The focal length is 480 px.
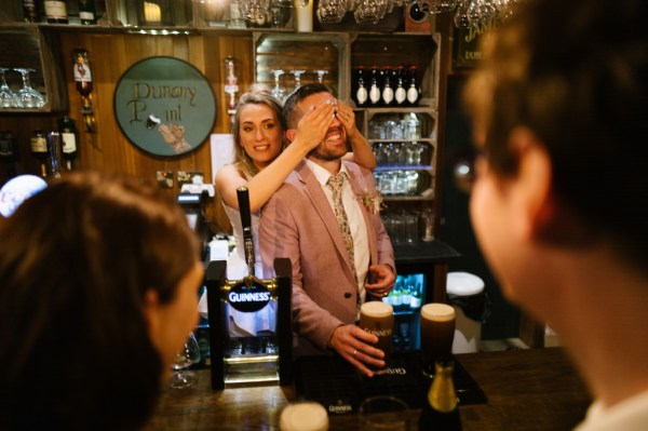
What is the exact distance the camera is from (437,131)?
396cm

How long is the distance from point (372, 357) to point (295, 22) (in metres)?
2.72

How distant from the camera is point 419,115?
12.9ft

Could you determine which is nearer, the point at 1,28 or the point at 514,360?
the point at 514,360

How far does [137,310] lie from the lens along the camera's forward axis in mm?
636

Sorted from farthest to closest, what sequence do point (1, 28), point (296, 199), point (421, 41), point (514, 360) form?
point (421, 41)
point (1, 28)
point (296, 199)
point (514, 360)

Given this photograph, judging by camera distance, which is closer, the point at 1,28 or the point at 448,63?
the point at 1,28

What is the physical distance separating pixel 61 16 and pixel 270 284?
9.45 ft

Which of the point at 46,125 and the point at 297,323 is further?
the point at 46,125

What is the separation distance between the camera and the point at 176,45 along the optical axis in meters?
3.71

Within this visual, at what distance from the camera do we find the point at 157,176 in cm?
390

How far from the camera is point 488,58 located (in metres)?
0.58

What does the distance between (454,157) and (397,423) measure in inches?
26.3

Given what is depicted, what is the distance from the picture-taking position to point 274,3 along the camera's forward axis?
268 centimetres

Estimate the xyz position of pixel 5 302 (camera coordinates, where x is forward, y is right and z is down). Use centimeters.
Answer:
(62, -41, 11)

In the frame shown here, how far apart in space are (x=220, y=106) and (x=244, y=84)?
0.26 meters

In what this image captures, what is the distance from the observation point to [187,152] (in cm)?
387

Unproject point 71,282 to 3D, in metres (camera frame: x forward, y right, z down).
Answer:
(0.60, -0.32, 0.08)

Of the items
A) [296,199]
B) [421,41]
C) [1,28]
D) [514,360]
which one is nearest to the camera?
[514,360]

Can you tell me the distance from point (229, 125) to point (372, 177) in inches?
63.7

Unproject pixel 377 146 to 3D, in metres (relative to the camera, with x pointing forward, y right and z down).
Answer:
(3.79, 0.42, -0.55)

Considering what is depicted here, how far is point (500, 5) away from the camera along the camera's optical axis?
99.5 inches

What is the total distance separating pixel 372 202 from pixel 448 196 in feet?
6.68
